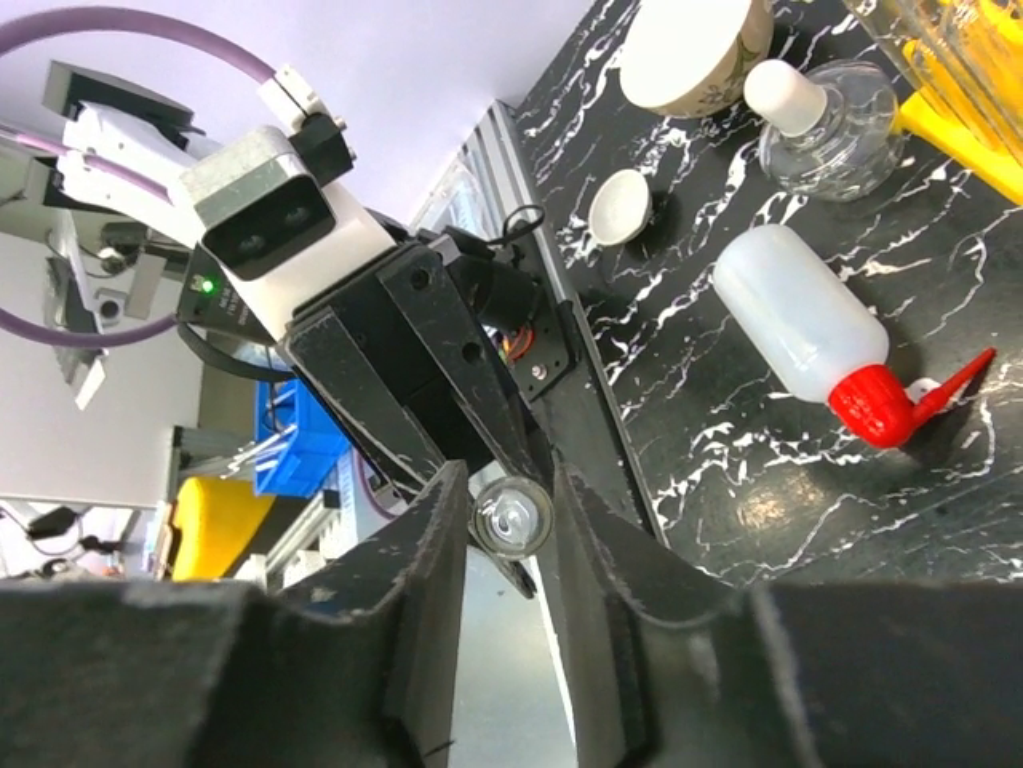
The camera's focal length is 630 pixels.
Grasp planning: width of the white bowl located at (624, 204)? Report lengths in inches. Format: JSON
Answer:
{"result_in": 2.5}
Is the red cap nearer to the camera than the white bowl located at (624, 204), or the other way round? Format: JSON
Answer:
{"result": "red cap"}
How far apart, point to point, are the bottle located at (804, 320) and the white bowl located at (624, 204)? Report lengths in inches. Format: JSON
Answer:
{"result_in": 9.0}
